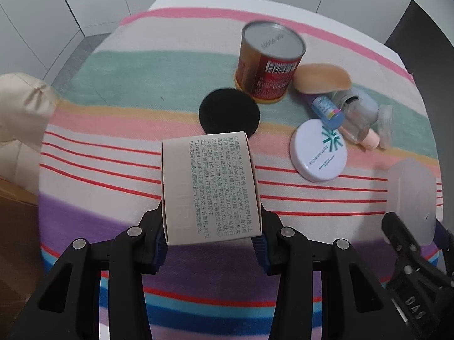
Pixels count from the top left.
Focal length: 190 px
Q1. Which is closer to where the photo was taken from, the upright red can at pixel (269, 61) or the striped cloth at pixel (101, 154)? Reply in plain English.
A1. Between the upright red can at pixel (269, 61) and the striped cloth at pixel (101, 154), the one more in the foreground is the upright red can.

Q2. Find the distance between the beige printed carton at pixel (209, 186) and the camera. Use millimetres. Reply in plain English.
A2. Measured from the camera, the beige printed carton at pixel (209, 186) is 82 mm away.

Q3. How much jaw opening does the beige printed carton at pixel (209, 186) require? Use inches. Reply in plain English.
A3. A gripper closing on the beige printed carton at pixel (209, 186) needs an opening of about 1.6 in.

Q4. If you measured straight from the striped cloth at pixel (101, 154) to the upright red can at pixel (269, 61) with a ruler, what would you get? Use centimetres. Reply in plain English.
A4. Straight-line distance, the striped cloth at pixel (101, 154) to the upright red can at pixel (269, 61): 16.7 cm.

